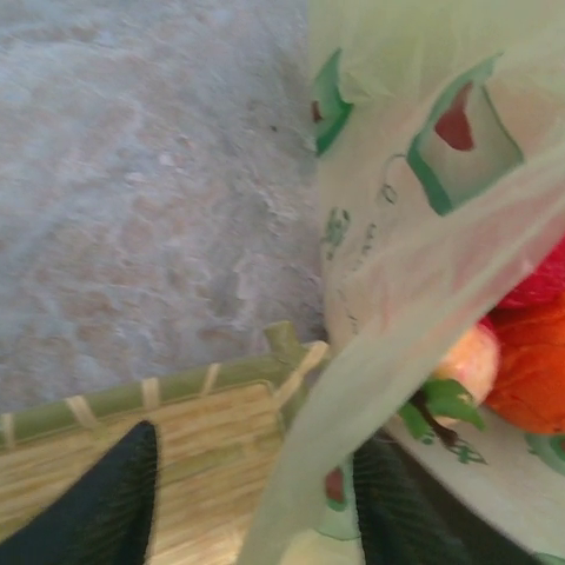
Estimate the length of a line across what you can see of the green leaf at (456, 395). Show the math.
Physical span: about 1.1 cm
Edges: (450, 416), (460, 384)
Span in the image = sqrt((460 - 450)^2 + (416 - 384)^2) = 34 px
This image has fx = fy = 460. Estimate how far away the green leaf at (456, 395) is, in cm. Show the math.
Distance = focal length * physical span / span in the image = 460 * 1.1 / 34 = 14.9 cm
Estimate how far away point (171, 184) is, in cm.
18.2
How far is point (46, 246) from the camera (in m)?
0.155
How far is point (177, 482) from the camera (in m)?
0.136
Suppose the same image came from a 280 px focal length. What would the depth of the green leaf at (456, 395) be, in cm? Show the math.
Distance = focal length * physical span / span in the image = 280 * 1.1 / 34 = 9.1 cm
